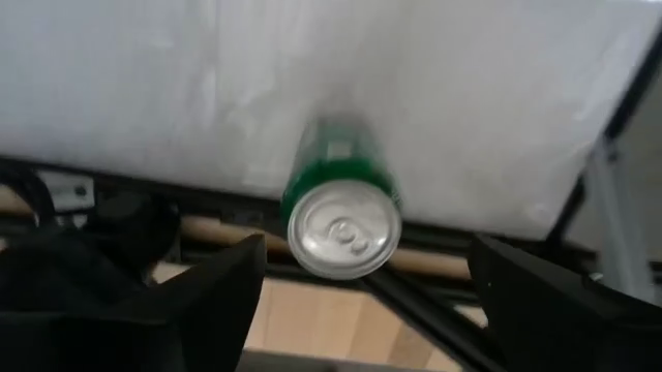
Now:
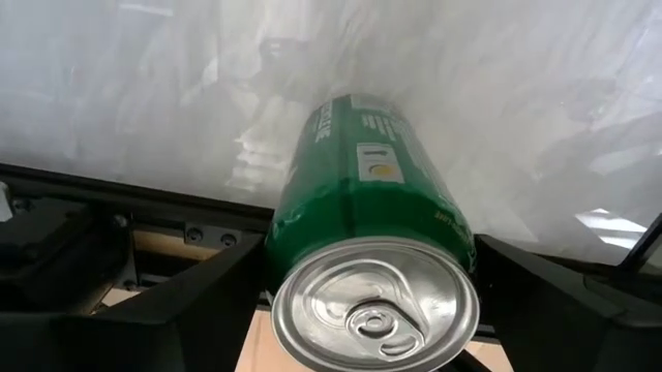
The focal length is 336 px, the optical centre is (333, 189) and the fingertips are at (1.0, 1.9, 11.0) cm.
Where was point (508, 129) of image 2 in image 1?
[449, 142]
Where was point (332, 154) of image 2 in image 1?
[315, 148]
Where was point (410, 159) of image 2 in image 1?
[361, 147]
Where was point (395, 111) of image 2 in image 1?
[362, 127]
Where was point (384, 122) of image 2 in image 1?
[348, 131]
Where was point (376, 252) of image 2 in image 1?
[341, 190]
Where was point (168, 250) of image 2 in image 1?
[203, 237]
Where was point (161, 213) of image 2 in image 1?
[203, 203]
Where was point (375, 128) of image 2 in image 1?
[342, 133]
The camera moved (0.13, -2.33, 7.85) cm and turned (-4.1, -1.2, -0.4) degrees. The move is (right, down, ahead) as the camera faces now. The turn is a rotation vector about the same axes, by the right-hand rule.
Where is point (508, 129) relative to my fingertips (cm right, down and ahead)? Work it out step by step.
Match in image 1: (449, 142)
Lens distortion: small
Corrected for the turn = (449, 142) rotated by (4.1, 1.2, 0.4) degrees = (459, 118)
Parallax in x = 459 − 508 = -49 px
Pixels from centre = 459 − 333 = 126 px
Depth = (focal length × move right − pixels from centre × move ahead) / parallax = (336 × 0.13 − 126 × 7.85) / (-49) = (43.68 − 989.1) / (-49) = -945.42 / (-49) = 19.3 cm
Right of the camera = (x − centre x) × depth / focal length = (508 − 333) × 19.3 / 336 = 10.1 cm
Down from the camera = (y − centre y) × depth / focal length = (129 − 189) × 19.3 / 336 = -3.4 cm
Offset = (right, down, depth) − fingertips = (10.1, -3.4, 19.3) − (1.0, 1.9, 11.0) = (9.1, -5.3, 8.3) cm
Would closing now pinch that exact spot? no
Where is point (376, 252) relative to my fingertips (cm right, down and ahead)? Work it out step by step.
Match in image 1: (341, 190)
Lens distortion: small
Corrected for the turn = (341, 190) rotated by (4.1, 1.2, 0.4) degrees = (348, 166)
Parallax in y = 166 − 252 = -86 px
Pixels from centre = 166 − 189 = -23 px
Depth = (focal length × move down − pixels from centre × move ahead) / parallax = (336 × (-2.33) − (-23) × 7.85) / (-86) = (-782.88 − (-180.55)) / (-86) = -602.33 / (-86) = 7.0 cm
Right of the camera = (x − centre x) × depth / focal length = (376 − 333) × 7.0 / 336 = 0.9 cm
Down from the camera = (y − centre y) × depth / focal length = (252 − 189) × 7.0 / 336 = 1.3 cm
Offset = (right, down, depth) − fingertips = (0.9, 1.3, 7.0) − (1.0, 1.9, 11.0) = (-0.1, -0.6, -4.0) cm
Would closing now pinch that exact spot? no
